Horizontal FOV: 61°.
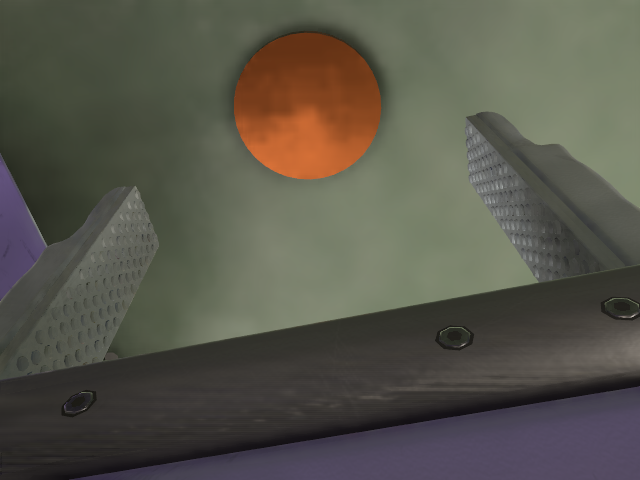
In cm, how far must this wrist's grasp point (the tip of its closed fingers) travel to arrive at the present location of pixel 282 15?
13.5

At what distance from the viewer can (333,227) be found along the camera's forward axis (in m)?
0.338

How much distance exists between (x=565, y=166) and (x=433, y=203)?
0.204 meters

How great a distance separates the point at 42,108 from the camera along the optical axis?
29.9cm

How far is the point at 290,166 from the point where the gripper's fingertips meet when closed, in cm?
12.7

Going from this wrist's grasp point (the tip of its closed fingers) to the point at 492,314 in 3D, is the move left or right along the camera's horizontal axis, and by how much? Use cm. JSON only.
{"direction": "right", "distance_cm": 2.8}

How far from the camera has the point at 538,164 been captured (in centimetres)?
13.1

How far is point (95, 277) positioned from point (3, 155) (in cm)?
21.5

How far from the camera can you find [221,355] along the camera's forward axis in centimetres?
7.5

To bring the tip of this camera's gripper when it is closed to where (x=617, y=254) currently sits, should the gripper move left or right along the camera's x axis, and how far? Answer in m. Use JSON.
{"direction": "right", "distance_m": 0.057}

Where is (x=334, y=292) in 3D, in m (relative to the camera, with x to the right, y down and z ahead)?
(0.010, 0.035, 0.361)

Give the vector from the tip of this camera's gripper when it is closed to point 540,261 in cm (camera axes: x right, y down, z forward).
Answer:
(5.6, 2.4, -6.1)

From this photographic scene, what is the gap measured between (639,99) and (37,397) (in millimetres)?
331

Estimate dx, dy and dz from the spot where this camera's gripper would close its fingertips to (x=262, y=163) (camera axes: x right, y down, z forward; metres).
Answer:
(-0.027, -0.024, 0.124)

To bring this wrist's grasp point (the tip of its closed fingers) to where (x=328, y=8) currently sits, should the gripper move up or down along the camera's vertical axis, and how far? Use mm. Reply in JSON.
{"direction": "up", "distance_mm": 99}

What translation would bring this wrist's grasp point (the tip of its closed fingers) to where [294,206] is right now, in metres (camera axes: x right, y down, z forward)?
(-0.010, -0.001, 0.146)

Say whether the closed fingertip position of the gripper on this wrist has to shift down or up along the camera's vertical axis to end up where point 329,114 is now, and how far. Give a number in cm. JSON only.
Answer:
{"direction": "up", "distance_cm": 4.9}

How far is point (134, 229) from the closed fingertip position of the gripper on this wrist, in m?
0.057

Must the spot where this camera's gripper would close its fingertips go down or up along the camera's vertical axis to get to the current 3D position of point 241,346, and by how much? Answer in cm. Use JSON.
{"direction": "down", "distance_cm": 3.4}

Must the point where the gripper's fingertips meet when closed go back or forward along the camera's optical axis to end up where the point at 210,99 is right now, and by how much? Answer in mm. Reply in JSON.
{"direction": "forward", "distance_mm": 114}
